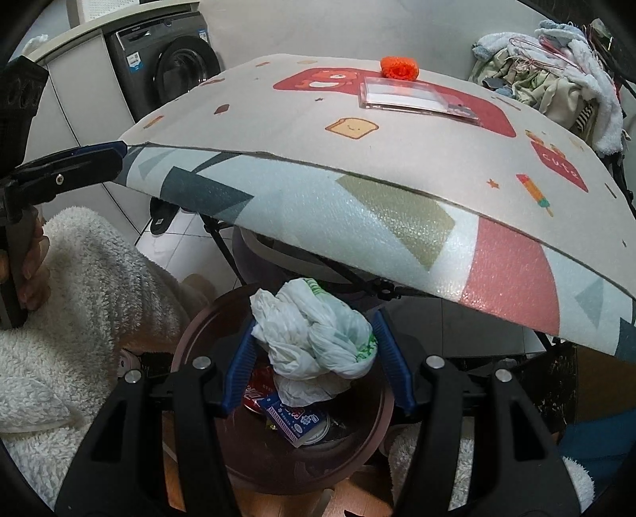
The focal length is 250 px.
Taking point (247, 104) as the closer one, how much farther is point (208, 278)? Answer in centimetres. Answer: Roughly 42.9 cm
distance from camera to point (152, 334)? Answer in centimetres. Answer: Roughly 33.6 cm
What distance is there between point (229, 55) and point (247, 104)? Answer in centimetres. Answer: Roughly 116.8 cm
